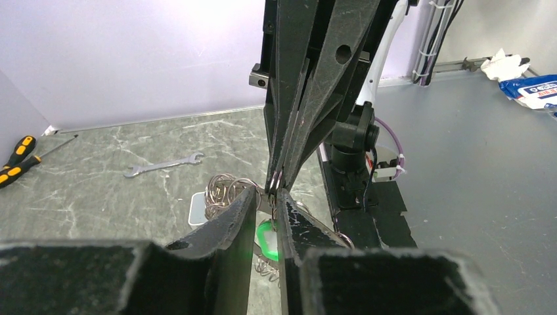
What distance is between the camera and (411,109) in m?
0.660

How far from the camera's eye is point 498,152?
0.548 meters

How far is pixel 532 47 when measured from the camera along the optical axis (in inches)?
30.07

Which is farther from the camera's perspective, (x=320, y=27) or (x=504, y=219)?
(x=504, y=219)

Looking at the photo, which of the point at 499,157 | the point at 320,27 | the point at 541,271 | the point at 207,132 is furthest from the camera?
the point at 207,132

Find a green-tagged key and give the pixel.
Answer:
(265,237)

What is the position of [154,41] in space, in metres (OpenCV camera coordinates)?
(-0.281, -0.270, 0.642)

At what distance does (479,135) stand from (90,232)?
0.790 meters

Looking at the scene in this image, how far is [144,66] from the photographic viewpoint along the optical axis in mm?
685

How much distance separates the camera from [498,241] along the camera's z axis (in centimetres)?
43.1

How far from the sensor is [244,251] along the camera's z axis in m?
0.098

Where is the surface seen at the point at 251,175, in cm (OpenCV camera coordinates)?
(-5.4, 3.3, 57.4)

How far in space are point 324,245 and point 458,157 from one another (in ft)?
1.920

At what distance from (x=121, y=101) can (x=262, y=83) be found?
27.15 inches

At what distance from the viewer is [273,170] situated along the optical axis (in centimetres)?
15.1

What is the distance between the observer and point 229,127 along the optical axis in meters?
0.685

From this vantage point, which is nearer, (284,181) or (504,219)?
(284,181)

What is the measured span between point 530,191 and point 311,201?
0.378 metres
